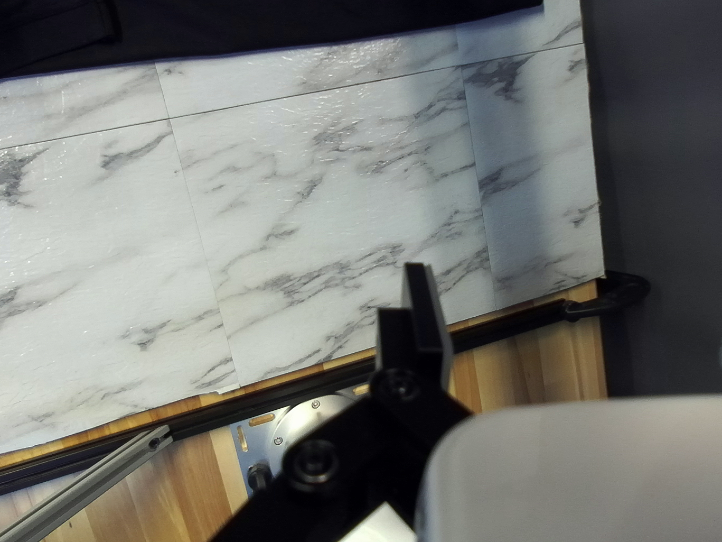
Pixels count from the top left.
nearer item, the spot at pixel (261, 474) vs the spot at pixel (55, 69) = the spot at pixel (55, 69)
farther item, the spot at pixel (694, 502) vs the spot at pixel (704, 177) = the spot at pixel (704, 177)
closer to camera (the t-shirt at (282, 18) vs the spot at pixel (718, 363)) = the t-shirt at (282, 18)
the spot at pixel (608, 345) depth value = 72.5 cm
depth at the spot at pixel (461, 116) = 60.2 cm
